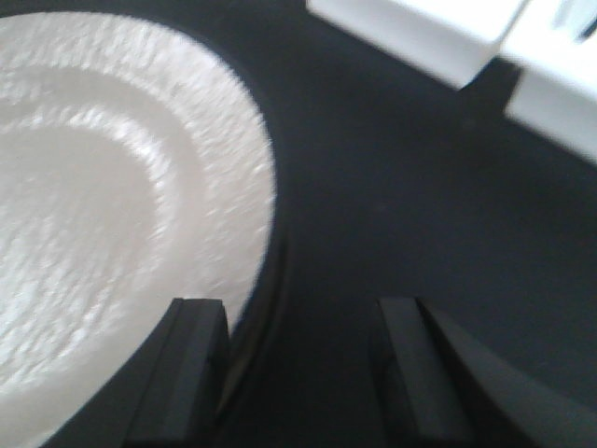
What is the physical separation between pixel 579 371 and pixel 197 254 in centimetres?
18.8

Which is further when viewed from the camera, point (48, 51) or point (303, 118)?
point (303, 118)

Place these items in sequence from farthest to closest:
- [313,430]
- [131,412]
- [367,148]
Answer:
[367,148] → [313,430] → [131,412]

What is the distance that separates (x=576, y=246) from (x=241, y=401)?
19.8 cm

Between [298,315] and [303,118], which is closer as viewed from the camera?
[298,315]

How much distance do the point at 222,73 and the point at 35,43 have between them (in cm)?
9.2

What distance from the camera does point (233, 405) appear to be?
199 mm

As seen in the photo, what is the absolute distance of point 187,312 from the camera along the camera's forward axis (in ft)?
0.331

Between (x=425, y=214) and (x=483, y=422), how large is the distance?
20.8 centimetres

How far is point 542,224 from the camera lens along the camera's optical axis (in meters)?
0.266

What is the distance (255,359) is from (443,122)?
0.196 m

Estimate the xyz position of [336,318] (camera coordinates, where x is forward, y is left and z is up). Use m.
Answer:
(0.233, -0.020, -0.055)

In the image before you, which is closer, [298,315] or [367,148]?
[298,315]

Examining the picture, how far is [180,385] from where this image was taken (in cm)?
8.0

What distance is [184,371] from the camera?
0.274 ft

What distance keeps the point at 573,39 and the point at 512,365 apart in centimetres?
17.3

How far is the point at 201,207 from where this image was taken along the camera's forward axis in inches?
7.78

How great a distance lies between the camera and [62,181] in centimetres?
21.7

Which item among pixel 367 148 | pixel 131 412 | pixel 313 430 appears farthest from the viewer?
pixel 367 148

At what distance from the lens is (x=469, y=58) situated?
0.836 ft

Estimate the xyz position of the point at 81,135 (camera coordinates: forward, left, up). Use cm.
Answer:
(22.6, 10.4, 3.6)

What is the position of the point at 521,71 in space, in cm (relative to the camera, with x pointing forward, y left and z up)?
(24.8, -12.0, 7.4)

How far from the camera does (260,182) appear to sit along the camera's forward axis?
0.189 m
